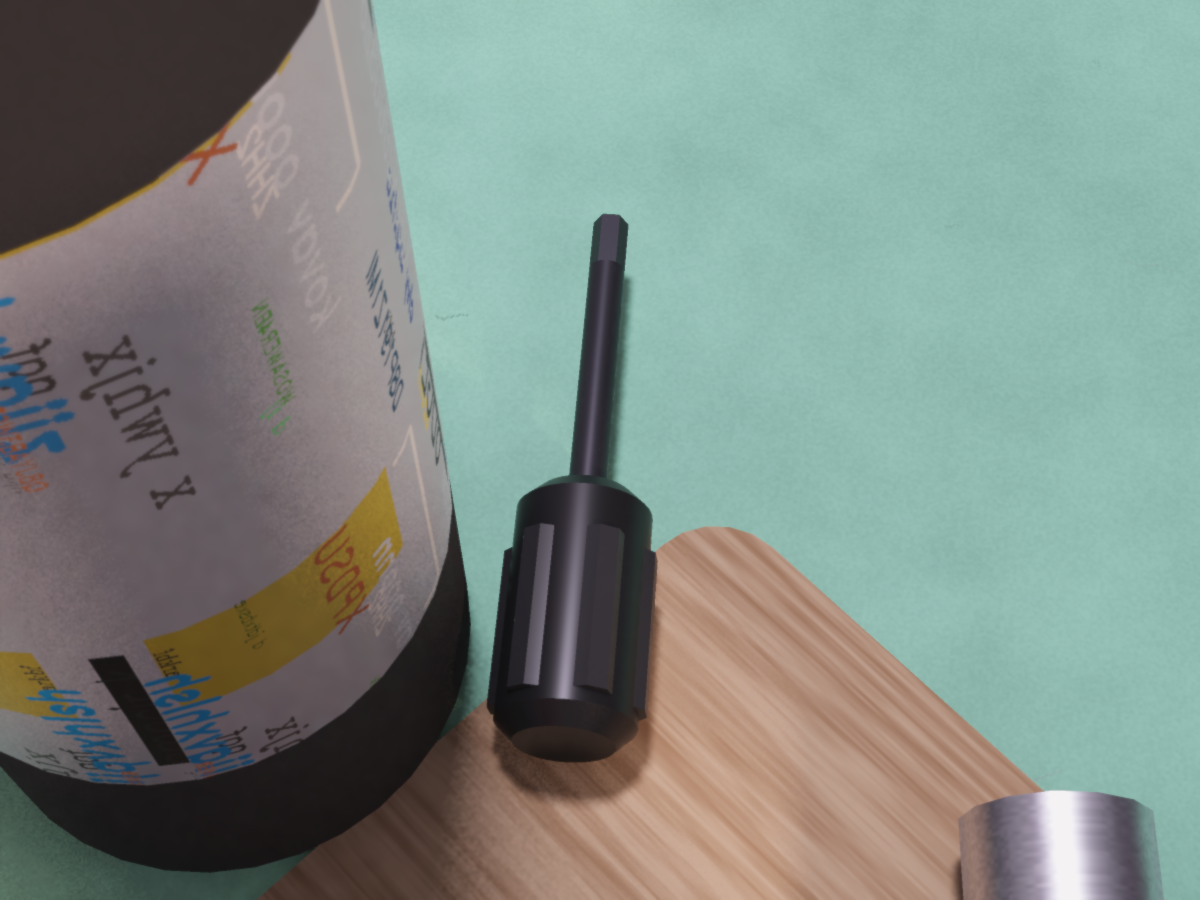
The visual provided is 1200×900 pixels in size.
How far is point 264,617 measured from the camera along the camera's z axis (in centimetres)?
19.4

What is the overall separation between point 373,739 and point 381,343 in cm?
8.0

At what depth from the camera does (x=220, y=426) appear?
16.1 centimetres

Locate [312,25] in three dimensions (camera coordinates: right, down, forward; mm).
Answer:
(-23, -34, 140)

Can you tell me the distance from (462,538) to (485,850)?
0.170ft

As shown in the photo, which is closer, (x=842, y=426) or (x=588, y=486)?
(x=588, y=486)

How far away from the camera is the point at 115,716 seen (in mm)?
202

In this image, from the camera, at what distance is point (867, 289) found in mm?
309

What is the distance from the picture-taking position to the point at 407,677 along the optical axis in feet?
0.786

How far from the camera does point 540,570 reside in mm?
258

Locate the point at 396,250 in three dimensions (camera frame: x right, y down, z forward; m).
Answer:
(-0.021, -0.020, 0.180)

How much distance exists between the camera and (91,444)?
15.2 centimetres

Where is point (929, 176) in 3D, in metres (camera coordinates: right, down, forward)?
(0.060, -0.050, 0.321)

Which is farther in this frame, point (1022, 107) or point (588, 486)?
point (1022, 107)

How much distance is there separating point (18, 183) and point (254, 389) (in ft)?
0.133

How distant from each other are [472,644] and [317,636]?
7.2 centimetres

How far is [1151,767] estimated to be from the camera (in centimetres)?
26.6

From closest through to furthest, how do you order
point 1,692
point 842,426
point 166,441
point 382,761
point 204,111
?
point 204,111 → point 166,441 → point 1,692 → point 382,761 → point 842,426

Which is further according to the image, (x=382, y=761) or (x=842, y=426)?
(x=842, y=426)

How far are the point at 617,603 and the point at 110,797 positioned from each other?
75 millimetres

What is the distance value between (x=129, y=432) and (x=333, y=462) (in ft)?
0.105

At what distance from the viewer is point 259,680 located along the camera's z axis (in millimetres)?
205

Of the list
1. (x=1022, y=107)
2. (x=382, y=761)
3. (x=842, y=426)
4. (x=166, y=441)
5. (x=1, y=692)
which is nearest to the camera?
(x=166, y=441)
